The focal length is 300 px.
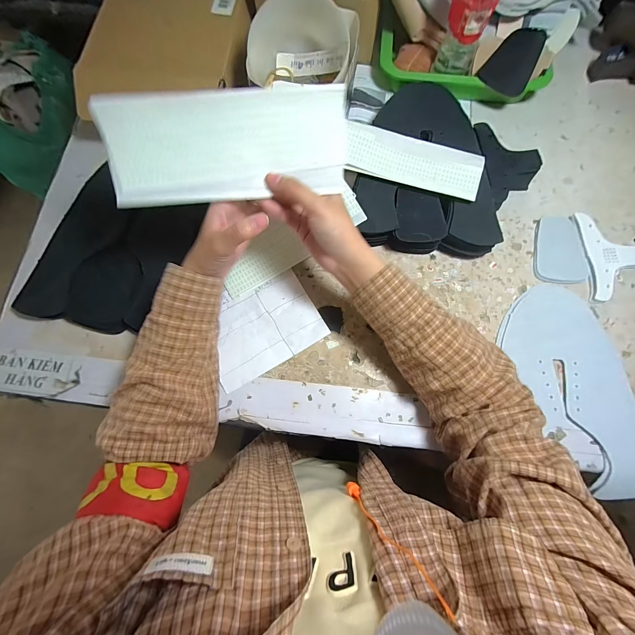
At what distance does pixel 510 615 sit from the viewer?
0.161 m

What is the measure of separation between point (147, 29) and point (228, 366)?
48.8 cm

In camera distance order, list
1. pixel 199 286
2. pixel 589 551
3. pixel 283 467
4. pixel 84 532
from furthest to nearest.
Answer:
1. pixel 283 467
2. pixel 199 286
3. pixel 84 532
4. pixel 589 551

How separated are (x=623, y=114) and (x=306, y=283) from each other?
0.576 m

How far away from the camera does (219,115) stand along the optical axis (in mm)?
253

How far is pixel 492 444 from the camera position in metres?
0.267

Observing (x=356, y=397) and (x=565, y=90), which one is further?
(x=565, y=90)

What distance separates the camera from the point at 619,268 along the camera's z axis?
15.96 inches

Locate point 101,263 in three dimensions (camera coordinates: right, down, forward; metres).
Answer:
(-0.285, -0.072, 0.396)

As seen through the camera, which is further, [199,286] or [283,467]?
[283,467]

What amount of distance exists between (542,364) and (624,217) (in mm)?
264

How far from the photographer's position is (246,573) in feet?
0.612

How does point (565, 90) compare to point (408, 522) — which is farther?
point (565, 90)

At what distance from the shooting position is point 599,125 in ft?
1.539

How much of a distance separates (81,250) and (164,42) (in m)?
0.317

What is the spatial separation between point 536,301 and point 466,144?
0.235 m

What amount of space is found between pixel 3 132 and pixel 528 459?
49.84 inches

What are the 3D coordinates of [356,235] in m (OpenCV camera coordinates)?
(0.038, -0.079, 0.291)

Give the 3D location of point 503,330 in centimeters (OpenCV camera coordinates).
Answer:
(24.0, 1.6, 38.6)

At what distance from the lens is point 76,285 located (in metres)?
0.384

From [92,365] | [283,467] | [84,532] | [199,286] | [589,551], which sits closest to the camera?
[589,551]

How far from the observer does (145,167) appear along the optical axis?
0.259 m

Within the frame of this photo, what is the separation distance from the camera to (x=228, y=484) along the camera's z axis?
0.892 feet
